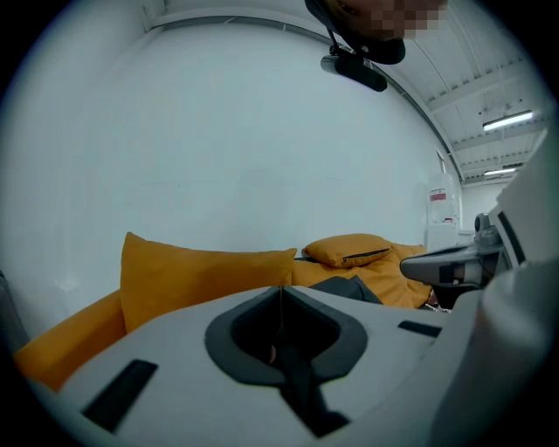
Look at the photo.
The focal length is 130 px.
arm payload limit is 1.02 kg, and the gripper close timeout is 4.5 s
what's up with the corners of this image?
they're dark, like a fisheye vignette
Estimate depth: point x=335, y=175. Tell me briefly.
583 millimeters from the camera.
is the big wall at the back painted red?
no, it's a pale white
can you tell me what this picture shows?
a wide-angle view over a pale surface with a dark recessed opening, with orange cushions behind it, a plain white wall, and a robotic-looking gripper on the right.
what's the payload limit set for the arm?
1.02 kg
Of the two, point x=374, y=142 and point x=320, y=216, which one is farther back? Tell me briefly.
That would be point x=374, y=142.
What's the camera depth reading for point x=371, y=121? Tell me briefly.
Estimated at 689 millimeters.
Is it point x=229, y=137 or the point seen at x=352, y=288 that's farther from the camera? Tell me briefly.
Point x=229, y=137 is deeper.
